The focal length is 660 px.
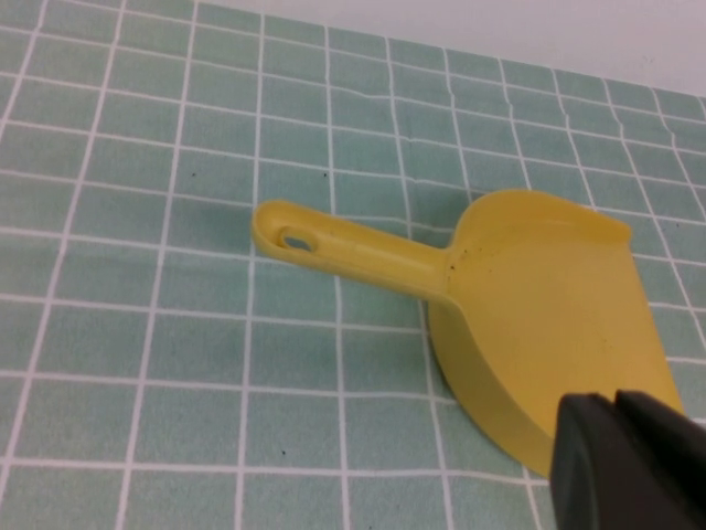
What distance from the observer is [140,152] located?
1.386ft

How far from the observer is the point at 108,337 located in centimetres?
34.1

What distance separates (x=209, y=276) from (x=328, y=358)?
0.083 m

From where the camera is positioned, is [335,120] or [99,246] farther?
[335,120]

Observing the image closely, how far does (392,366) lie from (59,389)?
17.0 centimetres

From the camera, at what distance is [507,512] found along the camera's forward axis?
1.106 feet

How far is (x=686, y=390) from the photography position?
16.35 inches

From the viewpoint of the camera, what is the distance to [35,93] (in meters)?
0.430

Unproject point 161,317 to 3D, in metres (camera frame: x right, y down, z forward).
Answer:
(-0.100, 0.023, 0.356)

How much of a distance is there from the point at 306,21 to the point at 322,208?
20.4 cm

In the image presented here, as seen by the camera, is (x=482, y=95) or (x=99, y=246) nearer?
(x=99, y=246)

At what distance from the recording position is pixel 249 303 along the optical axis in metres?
0.374

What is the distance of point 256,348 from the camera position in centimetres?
35.8

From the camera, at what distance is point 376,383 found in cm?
36.3

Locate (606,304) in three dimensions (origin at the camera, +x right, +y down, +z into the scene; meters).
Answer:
(0.166, 0.019, 0.435)

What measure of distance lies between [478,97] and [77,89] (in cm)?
30.6

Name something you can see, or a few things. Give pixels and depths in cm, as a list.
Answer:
- dustpan (552,310): 42.0 cm
